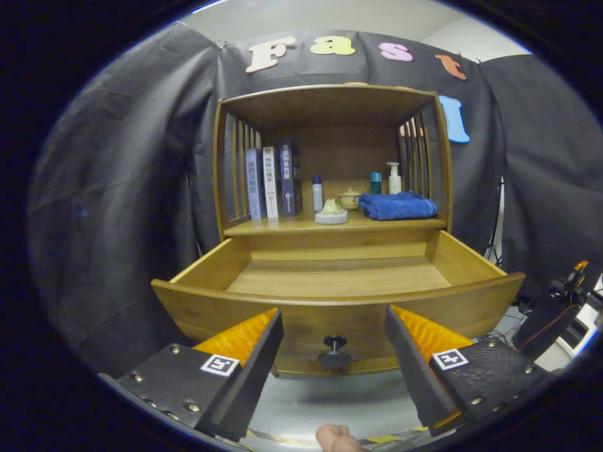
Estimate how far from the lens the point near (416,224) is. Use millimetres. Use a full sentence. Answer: The point near (416,224) lies at roughly 419 mm from the camera.
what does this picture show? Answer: a two-fingered gripper in front of a wooden cabinet with its drawer pulled open and some books, bottles and a blue towel on the shelf above.
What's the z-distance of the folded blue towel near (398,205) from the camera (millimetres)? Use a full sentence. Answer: The distance from the camera to the folded blue towel near (398,205) is 456 mm.
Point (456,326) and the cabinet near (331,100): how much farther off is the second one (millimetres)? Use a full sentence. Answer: From the viewpoint, the cabinet near (331,100) is farther than point (456,326) by approximately 305 mm.
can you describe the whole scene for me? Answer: a wooden cabinet stands against black curtains with colourful letters hung up above it. its shelf holds three upright books on the left, a few bottles, a small lidded pot and a blue towel, and the open drawer below looks empty. black gripper fingers with orange inner parts reach in from the bottom, and a bit of someone's hand shows at the lower edge.
